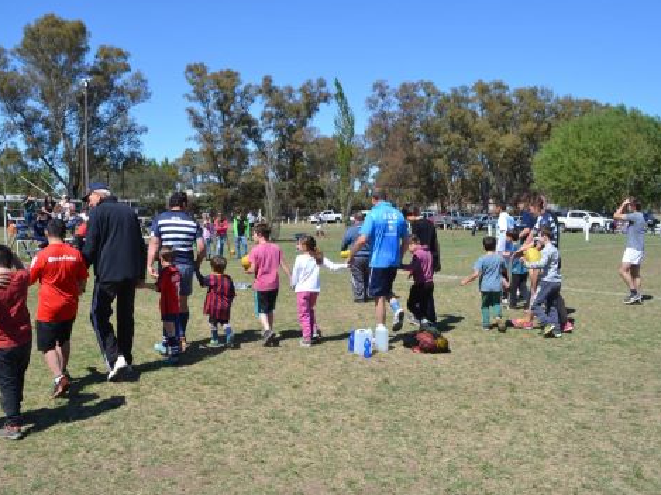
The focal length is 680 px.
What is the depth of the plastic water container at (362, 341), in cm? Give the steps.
Opposite edges: (363, 328), (363, 357)
Real size ≈ 32.3 cm
Apparent size = 357 − 328 = 29 px
Depth = focal length × real size / apparent size = 680 × 32.3 / 29 = 757.4 cm
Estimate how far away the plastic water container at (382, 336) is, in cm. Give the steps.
Opposite edges: (382, 324), (381, 352)
Real size ≈ 32.5 cm
Apparent size = √((382 − 381)² + (352 − 324)²) = 28 px
Depth = focal length × real size / apparent size = 680 × 32.5 / 28 = 789.3 cm
